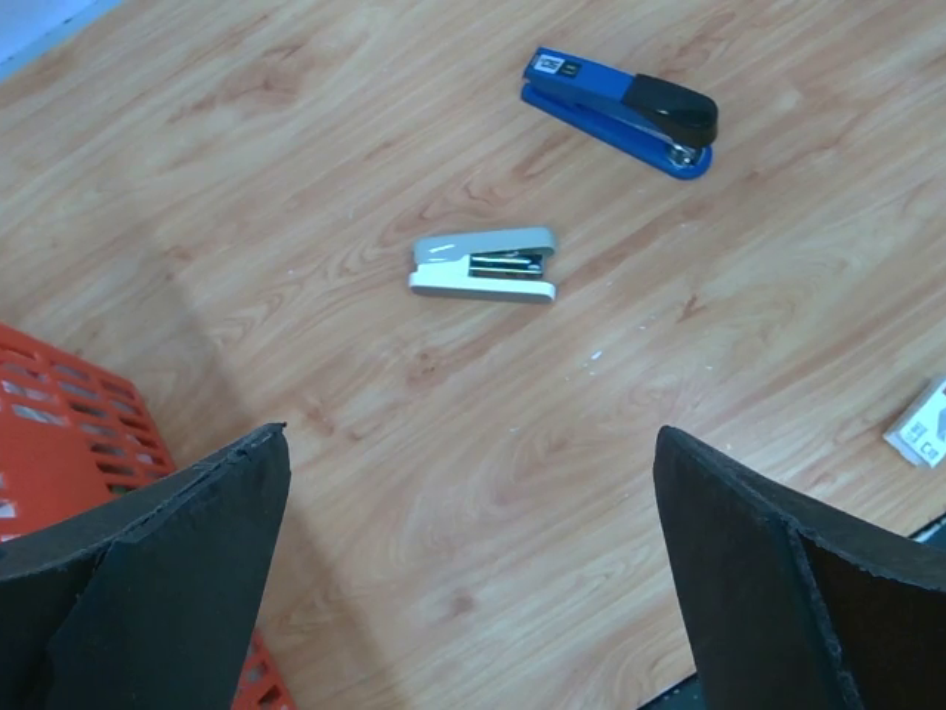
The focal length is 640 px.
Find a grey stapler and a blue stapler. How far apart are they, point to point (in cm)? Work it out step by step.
Grey stapler: pixel (485, 266), depth ≈ 45.8 cm
Blue stapler: pixel (621, 113), depth ≈ 45.1 cm
Offset across the image ≈ 14.5 cm
Depth offset = 45.8 − 45.1 = 0.7 cm
Total distance = √(offset across the image² + depth offset²) = √(14.5² + 0.7²) = 14.5 cm
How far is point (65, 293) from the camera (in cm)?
52.2
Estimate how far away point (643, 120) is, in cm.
44.1
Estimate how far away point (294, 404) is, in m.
0.482
